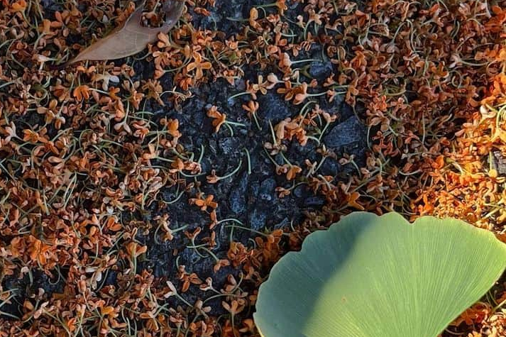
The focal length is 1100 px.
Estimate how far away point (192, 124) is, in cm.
33.6
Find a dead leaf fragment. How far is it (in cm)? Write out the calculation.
Pixel: (131, 35)
Edges: (70, 64), (183, 8)
Size in pixels = √((183 - 70)² + (64 - 8)²) = 126 px
Actual size ≈ 3.8 cm
Distance = focal length × actual size / size in pixels = 1100 × 3.8 / 126 = 33.2 cm
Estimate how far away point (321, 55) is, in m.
0.34
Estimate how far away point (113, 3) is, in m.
0.34
